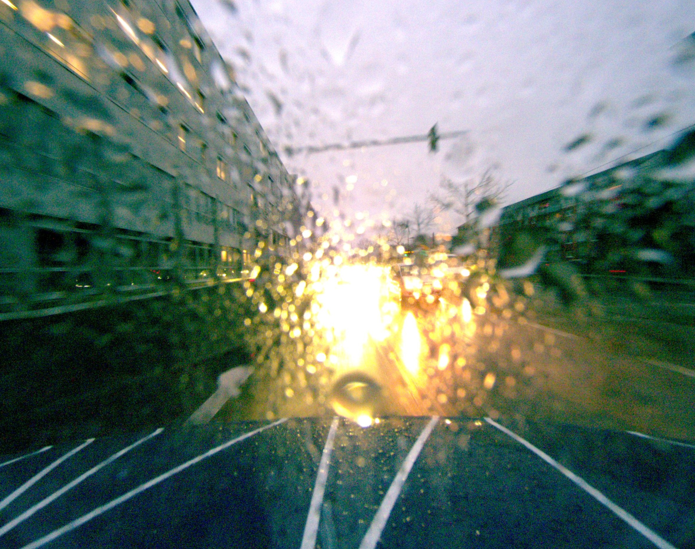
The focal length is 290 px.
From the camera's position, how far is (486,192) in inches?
773

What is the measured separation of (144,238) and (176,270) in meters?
2.96

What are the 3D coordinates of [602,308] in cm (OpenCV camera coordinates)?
(823, 107, 985)

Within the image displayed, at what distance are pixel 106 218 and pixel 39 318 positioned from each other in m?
4.46

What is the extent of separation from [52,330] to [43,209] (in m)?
4.22

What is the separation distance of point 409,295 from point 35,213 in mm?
13354

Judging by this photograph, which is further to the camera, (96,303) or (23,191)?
(96,303)

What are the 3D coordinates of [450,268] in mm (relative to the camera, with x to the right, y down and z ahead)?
(5430, -316, 15872)

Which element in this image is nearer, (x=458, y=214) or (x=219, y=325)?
(x=219, y=325)

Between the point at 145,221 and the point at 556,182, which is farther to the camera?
the point at 145,221

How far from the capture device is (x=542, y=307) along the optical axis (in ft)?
34.2

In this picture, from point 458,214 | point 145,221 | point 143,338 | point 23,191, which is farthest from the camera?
point 458,214

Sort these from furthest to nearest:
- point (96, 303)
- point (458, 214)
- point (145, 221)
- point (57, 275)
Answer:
point (458, 214) → point (145, 221) → point (96, 303) → point (57, 275)

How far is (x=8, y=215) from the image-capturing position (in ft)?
27.3

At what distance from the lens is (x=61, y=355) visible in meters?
5.75

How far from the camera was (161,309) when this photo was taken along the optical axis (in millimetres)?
11377

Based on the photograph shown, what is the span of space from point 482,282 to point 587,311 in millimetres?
8201

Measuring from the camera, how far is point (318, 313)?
10920 millimetres

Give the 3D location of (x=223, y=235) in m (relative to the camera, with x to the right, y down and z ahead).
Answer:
(-10.05, -3.15, 23.24)

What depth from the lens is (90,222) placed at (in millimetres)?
10873

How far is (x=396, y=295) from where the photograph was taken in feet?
43.0

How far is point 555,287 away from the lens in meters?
17.7

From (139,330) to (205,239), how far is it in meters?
13.7
